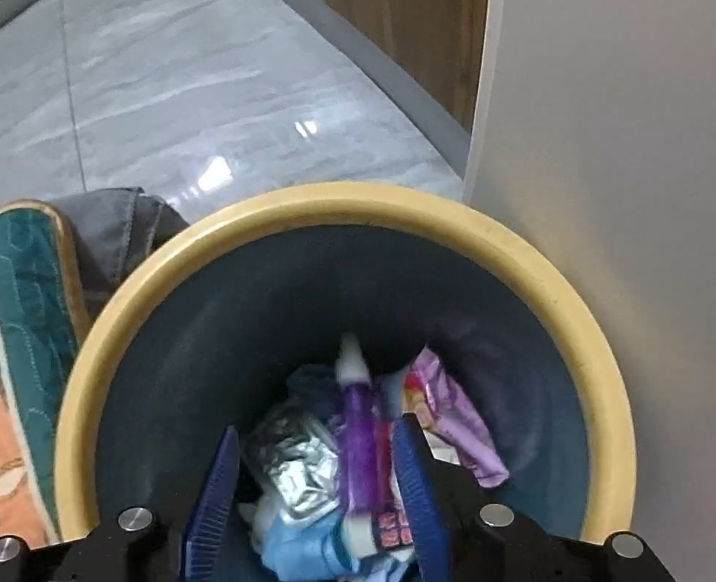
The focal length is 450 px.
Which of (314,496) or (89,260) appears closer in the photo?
(314,496)

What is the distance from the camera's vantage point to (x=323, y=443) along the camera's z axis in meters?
0.31

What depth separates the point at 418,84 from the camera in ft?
1.55

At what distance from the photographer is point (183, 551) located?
0.212ft

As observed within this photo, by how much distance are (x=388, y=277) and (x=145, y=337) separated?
5.30 inches

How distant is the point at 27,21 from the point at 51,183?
35.07 inches

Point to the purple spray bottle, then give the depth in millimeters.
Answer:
(359, 445), 294 millimeters

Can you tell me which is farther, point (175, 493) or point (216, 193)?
point (216, 193)

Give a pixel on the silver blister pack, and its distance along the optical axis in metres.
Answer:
[296,467], 0.306 metres

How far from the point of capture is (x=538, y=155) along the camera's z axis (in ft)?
0.56

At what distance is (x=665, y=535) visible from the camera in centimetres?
17.8

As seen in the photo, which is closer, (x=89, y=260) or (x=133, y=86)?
(x=89, y=260)

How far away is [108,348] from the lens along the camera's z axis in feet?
0.64

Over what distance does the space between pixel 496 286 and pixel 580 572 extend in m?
0.15

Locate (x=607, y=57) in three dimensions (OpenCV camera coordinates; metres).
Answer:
(0.075, -0.070, 0.108)

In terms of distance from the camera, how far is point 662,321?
0.470 feet

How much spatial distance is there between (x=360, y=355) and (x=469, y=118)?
9.85 inches

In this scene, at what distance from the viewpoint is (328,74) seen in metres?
0.62

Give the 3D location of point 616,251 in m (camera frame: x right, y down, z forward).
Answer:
(0.100, -0.016, 0.154)
